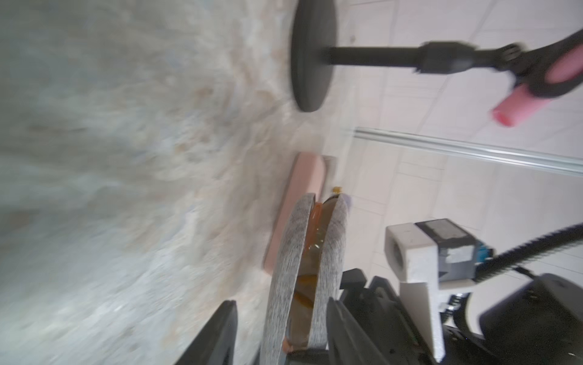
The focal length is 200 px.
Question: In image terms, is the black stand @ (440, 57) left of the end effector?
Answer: No.

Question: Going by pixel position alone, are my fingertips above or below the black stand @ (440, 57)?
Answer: Below.

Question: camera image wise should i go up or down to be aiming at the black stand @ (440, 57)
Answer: Up.

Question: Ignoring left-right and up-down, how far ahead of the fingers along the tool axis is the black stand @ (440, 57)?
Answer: 15.1 centimetres.

